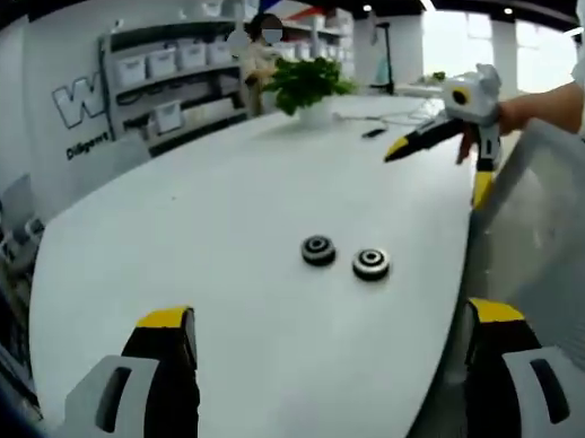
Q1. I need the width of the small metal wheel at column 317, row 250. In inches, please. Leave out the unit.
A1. 1.6

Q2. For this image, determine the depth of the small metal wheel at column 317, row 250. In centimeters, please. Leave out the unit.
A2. 29.0

